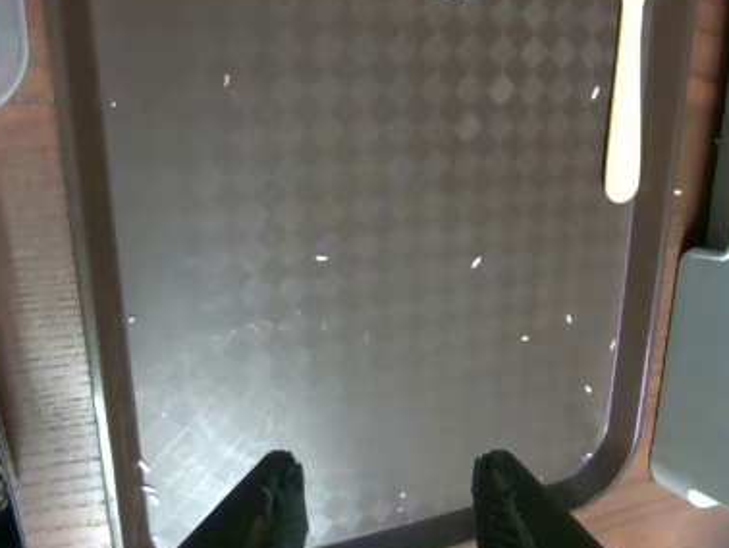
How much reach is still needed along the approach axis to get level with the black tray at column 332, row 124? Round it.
The black tray at column 332, row 124: 20 cm.
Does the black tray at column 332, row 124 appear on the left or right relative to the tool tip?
Left, as far as I can tell.
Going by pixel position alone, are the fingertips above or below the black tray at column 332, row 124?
In the 2D image, the fingertips are below the black tray at column 332, row 124.
